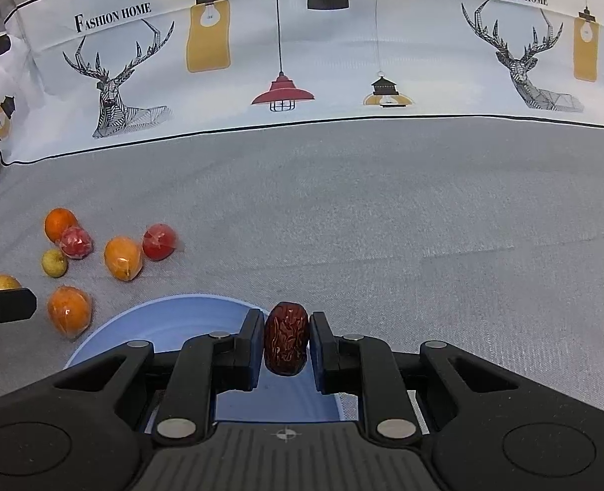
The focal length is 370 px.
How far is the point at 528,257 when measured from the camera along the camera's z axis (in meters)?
0.29

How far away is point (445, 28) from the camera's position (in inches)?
17.71

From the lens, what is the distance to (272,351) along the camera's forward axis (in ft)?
0.44

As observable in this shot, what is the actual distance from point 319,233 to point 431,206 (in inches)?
4.29

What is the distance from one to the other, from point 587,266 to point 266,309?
0.962 ft

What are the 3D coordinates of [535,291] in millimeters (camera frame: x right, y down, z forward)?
(194, 39, 266)

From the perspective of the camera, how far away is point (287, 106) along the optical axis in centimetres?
45.9

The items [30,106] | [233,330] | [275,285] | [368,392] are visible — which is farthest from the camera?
[30,106]

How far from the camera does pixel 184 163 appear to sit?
0.40 metres

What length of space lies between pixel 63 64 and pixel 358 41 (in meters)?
0.47

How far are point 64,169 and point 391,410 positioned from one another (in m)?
0.50

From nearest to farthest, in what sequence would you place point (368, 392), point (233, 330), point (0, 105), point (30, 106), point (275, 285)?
point (368, 392) < point (233, 330) < point (275, 285) < point (0, 105) < point (30, 106)

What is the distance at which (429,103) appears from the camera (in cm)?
44.3

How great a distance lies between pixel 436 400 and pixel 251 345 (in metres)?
0.05

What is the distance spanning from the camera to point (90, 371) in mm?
74

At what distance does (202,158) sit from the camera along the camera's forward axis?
0.40m

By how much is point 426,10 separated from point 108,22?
1.554ft

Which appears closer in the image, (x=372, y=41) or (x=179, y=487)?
(x=179, y=487)

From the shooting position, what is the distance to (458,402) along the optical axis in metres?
0.07

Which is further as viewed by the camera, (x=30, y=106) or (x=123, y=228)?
(x=30, y=106)

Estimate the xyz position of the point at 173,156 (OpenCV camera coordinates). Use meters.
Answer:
(-0.149, -0.103, 0.410)

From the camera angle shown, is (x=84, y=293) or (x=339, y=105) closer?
(x=84, y=293)

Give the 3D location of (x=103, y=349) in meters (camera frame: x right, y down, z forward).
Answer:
(-0.146, 0.078, 0.241)
